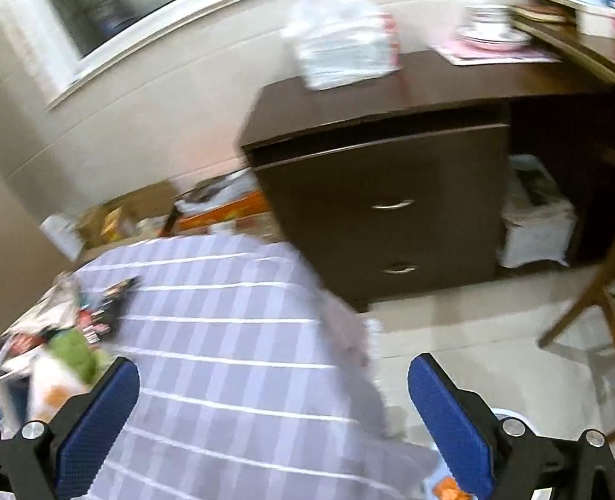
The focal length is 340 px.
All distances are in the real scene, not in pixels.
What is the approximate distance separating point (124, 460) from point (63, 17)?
1.508 meters

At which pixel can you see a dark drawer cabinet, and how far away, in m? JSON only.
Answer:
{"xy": [387, 199], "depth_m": 0.742}

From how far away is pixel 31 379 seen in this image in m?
0.200

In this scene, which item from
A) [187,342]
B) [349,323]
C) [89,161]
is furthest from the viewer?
[89,161]

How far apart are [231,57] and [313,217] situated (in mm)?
577

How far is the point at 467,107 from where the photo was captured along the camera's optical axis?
0.594 meters

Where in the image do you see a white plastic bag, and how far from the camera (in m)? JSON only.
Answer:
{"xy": [338, 46], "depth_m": 0.685}

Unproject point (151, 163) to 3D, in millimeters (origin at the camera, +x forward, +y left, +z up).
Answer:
(1202, 606, 347)

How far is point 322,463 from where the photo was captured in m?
0.180

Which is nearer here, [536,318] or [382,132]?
[382,132]

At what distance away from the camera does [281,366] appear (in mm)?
237

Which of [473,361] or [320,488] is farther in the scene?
[473,361]

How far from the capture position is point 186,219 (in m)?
1.081

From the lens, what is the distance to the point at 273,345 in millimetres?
252

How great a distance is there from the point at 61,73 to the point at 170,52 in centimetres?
52.5

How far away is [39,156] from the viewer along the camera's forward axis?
1.143 m

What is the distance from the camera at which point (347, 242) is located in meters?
0.860

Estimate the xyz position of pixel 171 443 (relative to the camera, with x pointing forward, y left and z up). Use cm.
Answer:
(21.1, 10.1, -14.7)

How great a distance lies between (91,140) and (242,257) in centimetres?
120.3
